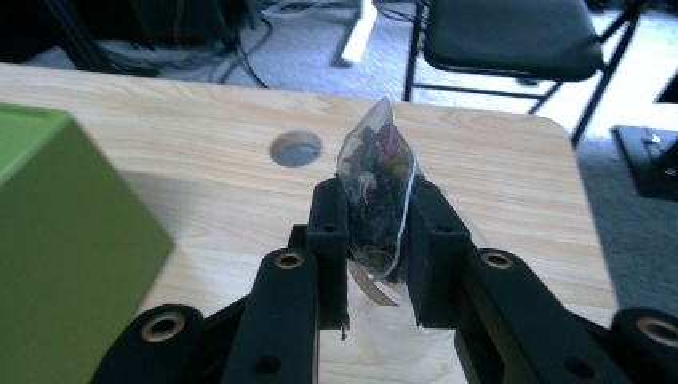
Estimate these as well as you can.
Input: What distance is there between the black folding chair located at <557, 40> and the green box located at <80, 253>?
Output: 90 cm.
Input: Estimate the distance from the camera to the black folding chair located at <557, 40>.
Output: 74 cm.
